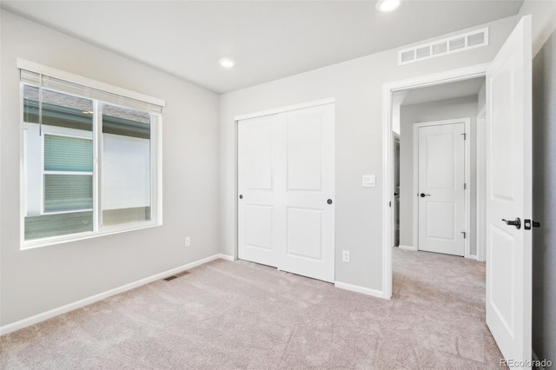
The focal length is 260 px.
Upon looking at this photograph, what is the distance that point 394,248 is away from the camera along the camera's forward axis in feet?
14.7

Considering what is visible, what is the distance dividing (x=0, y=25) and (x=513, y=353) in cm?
409

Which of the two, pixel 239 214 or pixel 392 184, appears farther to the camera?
pixel 239 214

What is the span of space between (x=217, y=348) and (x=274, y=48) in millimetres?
2606

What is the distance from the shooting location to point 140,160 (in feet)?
9.68

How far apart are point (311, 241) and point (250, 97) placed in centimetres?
208

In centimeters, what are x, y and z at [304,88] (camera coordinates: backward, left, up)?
(-307, -32, 116)

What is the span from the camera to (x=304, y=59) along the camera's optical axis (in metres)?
2.72

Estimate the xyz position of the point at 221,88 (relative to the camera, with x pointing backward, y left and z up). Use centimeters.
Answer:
(-357, 78, 135)

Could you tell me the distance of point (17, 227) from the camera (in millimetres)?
2016

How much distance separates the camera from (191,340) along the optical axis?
188cm

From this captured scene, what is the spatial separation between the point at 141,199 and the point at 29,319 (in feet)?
4.44

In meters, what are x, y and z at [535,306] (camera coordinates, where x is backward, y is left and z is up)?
(-1.65, -1.67, -0.78)

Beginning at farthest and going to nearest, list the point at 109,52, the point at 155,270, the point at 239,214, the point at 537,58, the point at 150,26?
the point at 239,214, the point at 155,270, the point at 109,52, the point at 150,26, the point at 537,58

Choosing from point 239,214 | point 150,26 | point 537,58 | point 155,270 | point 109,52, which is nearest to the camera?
point 537,58

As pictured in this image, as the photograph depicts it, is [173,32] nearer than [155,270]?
Yes

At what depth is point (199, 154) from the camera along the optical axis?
3.55 meters

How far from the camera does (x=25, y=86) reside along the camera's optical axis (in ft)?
6.84

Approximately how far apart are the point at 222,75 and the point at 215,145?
1.03 metres

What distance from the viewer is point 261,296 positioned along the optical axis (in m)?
2.59

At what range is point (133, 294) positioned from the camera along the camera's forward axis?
264 cm

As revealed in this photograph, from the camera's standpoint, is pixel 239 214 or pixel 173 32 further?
pixel 239 214

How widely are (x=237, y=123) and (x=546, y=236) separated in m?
3.33
